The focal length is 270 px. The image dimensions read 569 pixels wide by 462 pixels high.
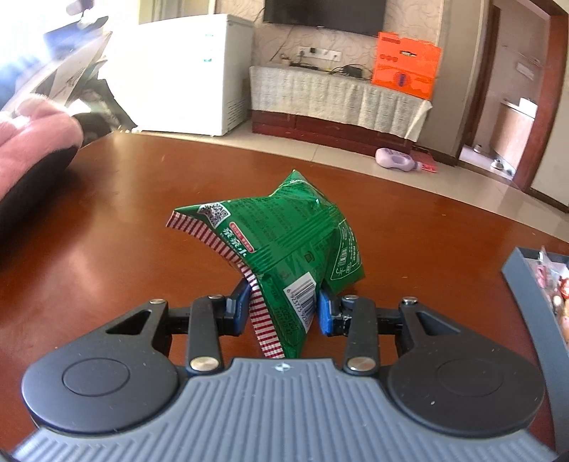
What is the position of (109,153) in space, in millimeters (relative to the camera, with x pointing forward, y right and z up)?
(430, -346, 133)

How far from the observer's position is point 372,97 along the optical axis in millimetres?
1555

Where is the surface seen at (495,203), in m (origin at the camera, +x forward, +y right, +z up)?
(1.542, 1.598, 0.128)

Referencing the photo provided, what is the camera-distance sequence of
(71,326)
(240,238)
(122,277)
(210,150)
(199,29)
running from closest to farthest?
(240,238)
(71,326)
(122,277)
(210,150)
(199,29)

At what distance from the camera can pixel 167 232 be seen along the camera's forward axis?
27.4 centimetres

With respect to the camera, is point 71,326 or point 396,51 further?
point 396,51

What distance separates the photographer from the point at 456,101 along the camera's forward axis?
1.693m

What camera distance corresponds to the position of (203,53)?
1.425 meters

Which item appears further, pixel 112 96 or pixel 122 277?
pixel 112 96

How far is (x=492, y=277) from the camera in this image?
259 mm

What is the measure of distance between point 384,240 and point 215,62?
1.660m

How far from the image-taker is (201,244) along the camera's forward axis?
0.266 meters

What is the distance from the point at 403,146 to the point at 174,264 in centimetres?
183.8

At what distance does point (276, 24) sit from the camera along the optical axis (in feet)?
5.775

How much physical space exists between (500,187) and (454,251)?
239.0 cm

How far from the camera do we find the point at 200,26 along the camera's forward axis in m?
1.308

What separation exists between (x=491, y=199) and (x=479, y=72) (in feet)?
3.492

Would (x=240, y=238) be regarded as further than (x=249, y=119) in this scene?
No

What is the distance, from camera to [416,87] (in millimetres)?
1436

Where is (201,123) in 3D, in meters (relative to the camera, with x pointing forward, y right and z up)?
(1.744, -0.596, 0.694)

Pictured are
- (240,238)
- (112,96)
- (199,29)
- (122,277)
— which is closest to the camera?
(240,238)

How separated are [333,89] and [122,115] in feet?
4.260

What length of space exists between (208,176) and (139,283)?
8.26 inches
